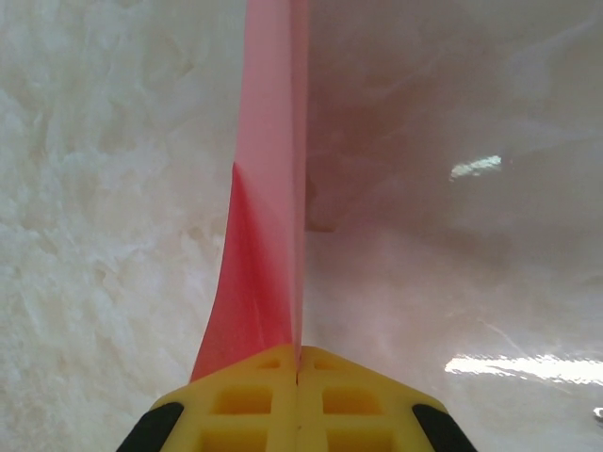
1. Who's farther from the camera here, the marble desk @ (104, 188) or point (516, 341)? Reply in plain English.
the marble desk @ (104, 188)
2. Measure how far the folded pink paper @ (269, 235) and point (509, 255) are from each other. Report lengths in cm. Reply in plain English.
They're about 9.0 cm apart.
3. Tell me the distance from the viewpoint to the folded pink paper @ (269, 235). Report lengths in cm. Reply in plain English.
16.1 cm.
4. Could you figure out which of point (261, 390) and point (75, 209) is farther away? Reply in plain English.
Point (75, 209) is more distant.
